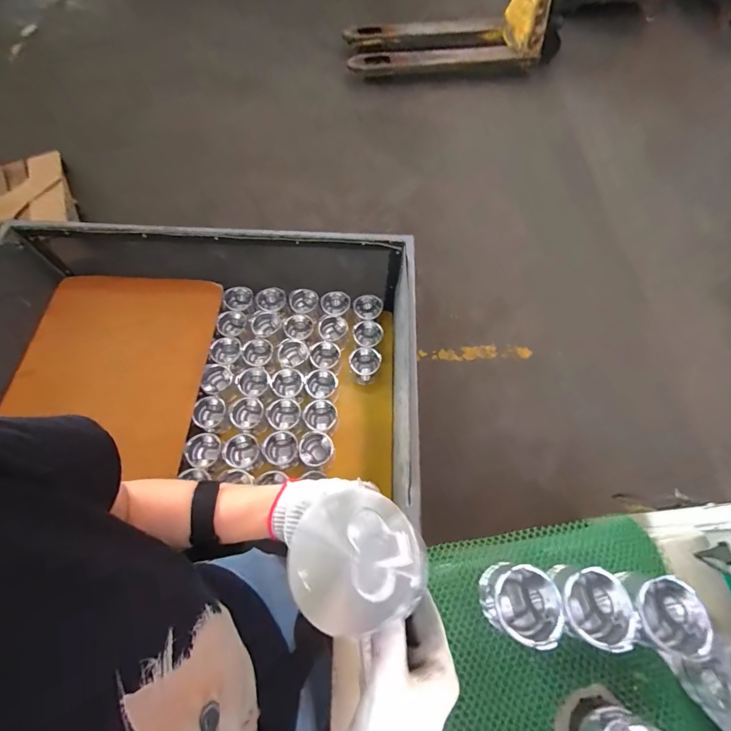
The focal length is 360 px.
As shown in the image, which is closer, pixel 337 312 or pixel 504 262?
pixel 337 312

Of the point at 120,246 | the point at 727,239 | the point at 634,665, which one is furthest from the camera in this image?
the point at 727,239

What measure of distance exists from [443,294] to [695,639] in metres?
1.73

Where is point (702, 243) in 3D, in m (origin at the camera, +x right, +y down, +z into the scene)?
(1.659, -0.598, 1.791)

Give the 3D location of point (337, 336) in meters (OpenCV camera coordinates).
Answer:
(-0.086, -0.088, 1.106)

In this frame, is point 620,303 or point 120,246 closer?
point 120,246

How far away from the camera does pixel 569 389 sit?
2.05m

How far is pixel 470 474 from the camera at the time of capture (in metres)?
1.37

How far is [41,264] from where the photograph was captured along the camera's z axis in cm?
103.2

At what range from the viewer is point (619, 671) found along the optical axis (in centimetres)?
50.4

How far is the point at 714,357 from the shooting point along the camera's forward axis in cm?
173.4

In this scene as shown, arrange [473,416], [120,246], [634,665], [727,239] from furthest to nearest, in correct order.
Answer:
[727,239]
[473,416]
[120,246]
[634,665]

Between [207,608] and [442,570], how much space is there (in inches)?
15.94

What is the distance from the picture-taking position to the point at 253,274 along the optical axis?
3.564ft

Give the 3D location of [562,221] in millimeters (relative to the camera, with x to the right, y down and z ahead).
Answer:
(1060, -776, 1956)

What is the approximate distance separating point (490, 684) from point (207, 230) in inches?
42.59

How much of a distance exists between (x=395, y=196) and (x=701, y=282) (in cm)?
161.8

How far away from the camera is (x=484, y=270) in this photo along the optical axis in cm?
198.0

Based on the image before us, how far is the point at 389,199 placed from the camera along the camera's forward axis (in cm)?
211.0

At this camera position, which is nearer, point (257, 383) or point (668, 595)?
point (668, 595)

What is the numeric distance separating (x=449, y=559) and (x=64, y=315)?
1293 millimetres

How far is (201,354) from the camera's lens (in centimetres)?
101.7

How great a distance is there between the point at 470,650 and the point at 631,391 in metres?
1.86
